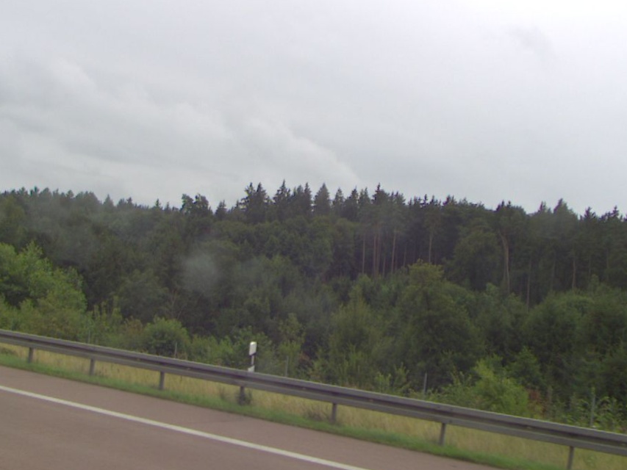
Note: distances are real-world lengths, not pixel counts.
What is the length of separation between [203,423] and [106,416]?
4.98ft

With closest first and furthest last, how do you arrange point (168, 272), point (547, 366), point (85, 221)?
point (168, 272) < point (85, 221) < point (547, 366)

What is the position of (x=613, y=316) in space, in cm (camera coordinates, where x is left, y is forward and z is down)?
(-2844, 7125, 761)

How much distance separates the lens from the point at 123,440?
8500 mm

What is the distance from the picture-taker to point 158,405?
12.6 m

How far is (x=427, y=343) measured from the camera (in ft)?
234

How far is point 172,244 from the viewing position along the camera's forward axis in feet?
209

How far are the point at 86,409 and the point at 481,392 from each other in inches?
746

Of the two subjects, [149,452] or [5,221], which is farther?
[5,221]

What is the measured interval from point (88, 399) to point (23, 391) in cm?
109

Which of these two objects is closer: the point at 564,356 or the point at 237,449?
the point at 237,449

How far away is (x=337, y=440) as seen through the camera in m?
11.3

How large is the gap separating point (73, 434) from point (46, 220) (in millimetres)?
68087

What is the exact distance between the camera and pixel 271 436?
423 inches

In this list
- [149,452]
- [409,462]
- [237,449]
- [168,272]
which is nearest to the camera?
[149,452]

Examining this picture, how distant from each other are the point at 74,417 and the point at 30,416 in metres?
0.67

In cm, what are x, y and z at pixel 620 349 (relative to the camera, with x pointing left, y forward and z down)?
(-2647, 6428, 970)

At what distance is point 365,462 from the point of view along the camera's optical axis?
9.50m

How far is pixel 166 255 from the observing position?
64527 mm

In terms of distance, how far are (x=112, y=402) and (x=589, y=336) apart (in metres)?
67.1

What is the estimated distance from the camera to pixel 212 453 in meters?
8.51

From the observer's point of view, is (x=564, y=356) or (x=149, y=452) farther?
(x=564, y=356)

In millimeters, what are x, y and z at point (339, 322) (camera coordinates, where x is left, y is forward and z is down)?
(-1023, 29262, 3405)
